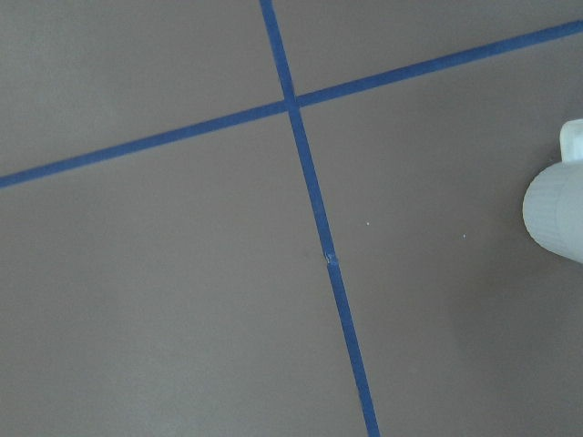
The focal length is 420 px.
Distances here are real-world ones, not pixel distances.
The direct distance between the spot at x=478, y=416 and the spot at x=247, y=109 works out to 0.328 meters.
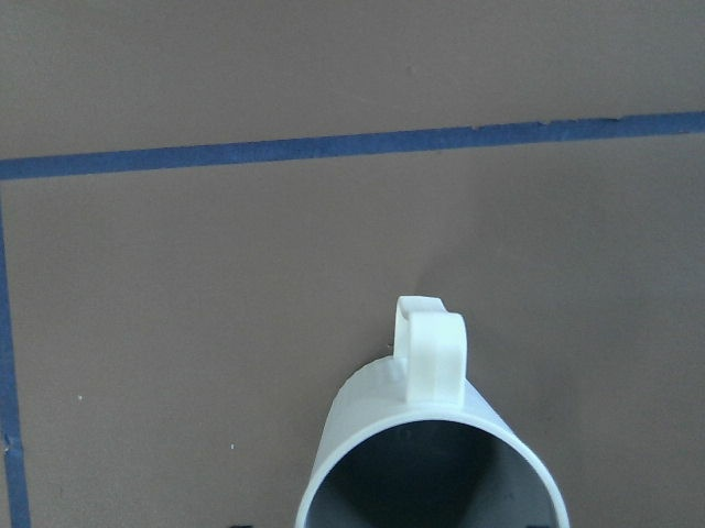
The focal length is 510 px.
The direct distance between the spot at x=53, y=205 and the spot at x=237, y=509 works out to 0.175 meters.
